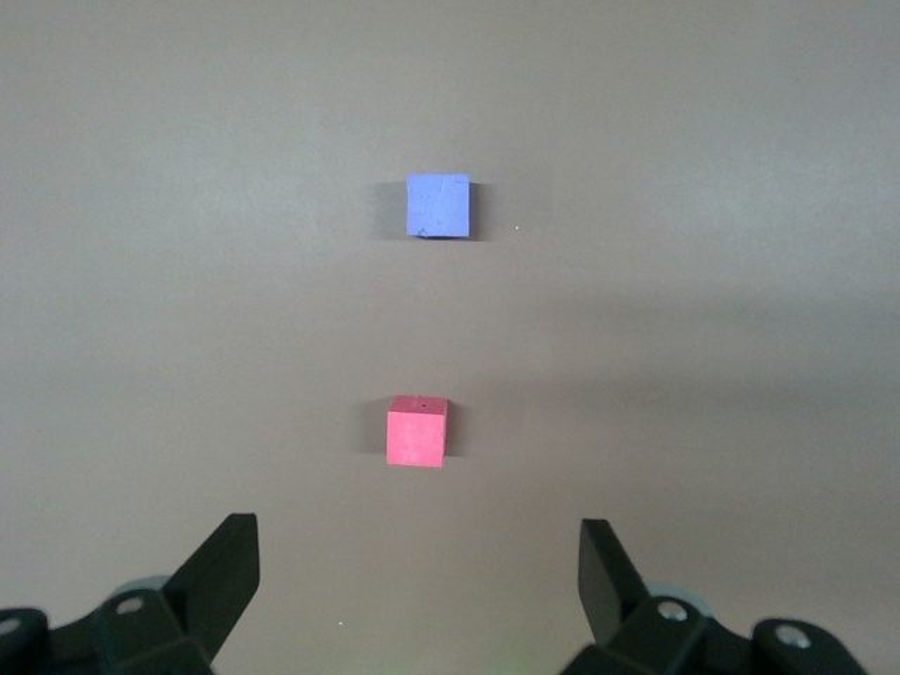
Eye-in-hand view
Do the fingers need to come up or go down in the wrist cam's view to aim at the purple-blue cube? up
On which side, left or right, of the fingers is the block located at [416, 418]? left
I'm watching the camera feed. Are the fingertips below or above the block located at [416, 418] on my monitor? below
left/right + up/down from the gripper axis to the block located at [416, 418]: left 3.0 cm, down 5.2 cm
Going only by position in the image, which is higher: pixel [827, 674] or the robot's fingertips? the robot's fingertips
